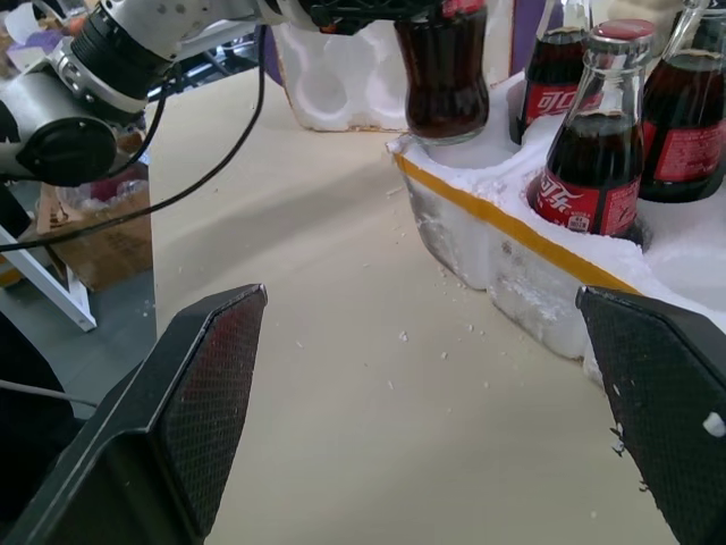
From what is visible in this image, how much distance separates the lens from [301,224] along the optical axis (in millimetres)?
455

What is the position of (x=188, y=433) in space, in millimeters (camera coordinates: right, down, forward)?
(-24, 23, 63)

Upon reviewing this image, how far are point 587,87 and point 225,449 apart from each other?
0.741 ft

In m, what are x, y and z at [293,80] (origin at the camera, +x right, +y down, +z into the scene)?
(-0.074, -0.222, 0.516)

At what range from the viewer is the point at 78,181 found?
0.34m

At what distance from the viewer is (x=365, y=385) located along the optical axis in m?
0.31

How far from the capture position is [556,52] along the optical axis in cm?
30.2

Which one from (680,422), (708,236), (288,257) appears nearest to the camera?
(680,422)

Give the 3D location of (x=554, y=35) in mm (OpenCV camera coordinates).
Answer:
(135, -161, 302)

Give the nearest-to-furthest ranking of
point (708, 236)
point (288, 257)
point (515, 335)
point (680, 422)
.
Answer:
point (680, 422), point (708, 236), point (515, 335), point (288, 257)

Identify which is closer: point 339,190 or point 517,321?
point 517,321

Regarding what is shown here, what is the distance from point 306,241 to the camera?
432mm

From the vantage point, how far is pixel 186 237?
0.48 m

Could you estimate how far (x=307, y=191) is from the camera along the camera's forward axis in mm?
499

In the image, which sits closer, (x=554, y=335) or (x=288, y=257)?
(x=554, y=335)

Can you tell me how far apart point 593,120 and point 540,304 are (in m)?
0.11

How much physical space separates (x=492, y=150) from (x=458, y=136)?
4.7cm

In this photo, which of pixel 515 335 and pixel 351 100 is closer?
pixel 515 335

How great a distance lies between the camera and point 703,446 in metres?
0.06

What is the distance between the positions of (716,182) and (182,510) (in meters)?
0.31

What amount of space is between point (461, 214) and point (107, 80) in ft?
0.86

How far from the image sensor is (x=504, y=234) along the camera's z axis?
257 millimetres

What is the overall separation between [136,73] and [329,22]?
0.471 ft
